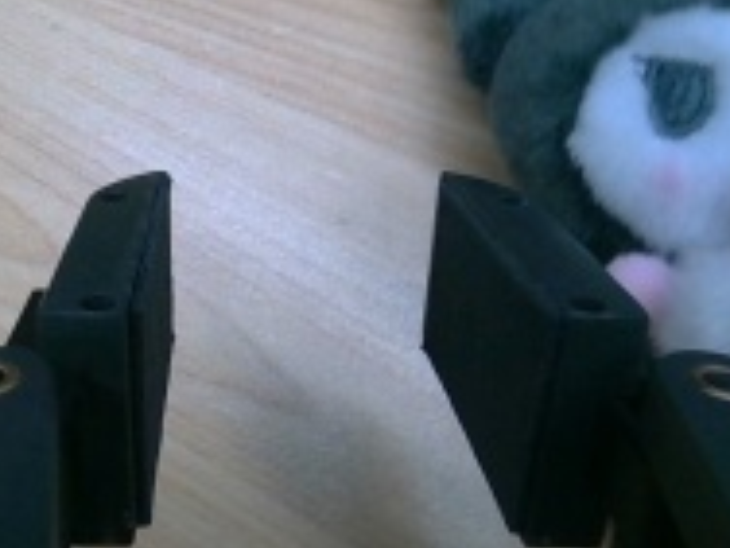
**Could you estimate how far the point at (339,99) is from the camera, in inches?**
The point at (339,99) sits about 6.1 in away.

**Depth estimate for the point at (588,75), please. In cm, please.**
That's 11.5 cm.

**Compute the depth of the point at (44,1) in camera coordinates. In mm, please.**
Maybe 161 mm.

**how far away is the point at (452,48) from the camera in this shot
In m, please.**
0.163 m from the camera.

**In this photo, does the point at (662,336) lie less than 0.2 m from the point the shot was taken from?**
yes

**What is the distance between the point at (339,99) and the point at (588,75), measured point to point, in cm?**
roughly 5.3 cm

